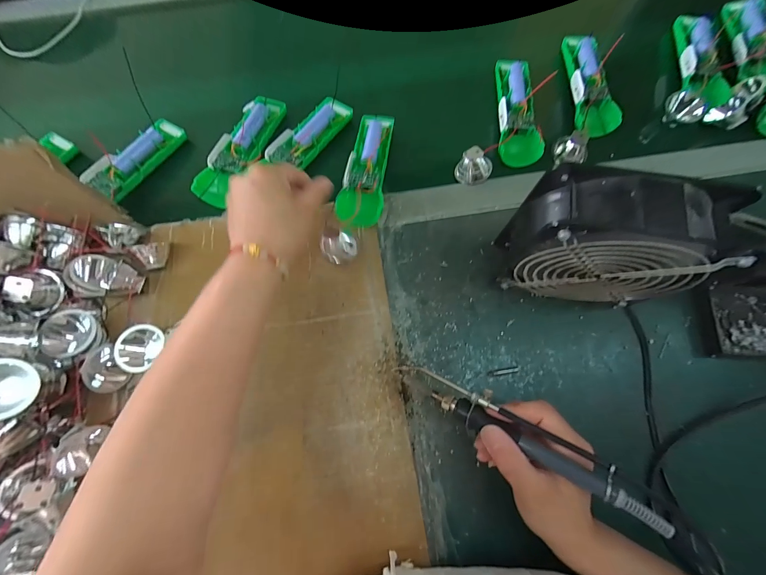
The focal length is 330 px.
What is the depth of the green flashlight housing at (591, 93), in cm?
40.8
